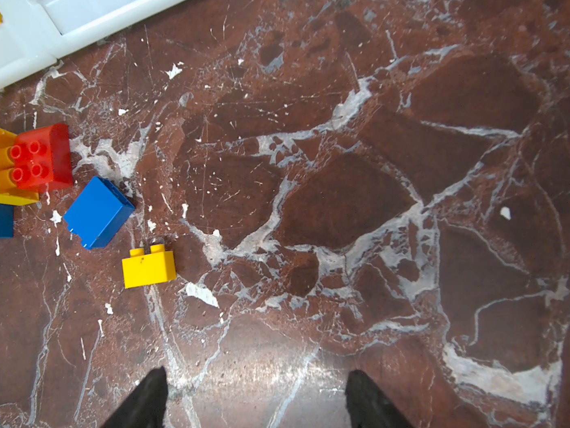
**Seen from the wrist camera, should the robot steer its gripper left or right to approach the lone blue brick at [98, 210]?**
left

**Suppose the lone blue brick at [98, 210] gets bumped leftward in the photo. Does that move it toward the centre?**
no

**Relative to the gripper in the camera image, which side does the small yellow brick at [147, 266] occupy, left or right?**
left

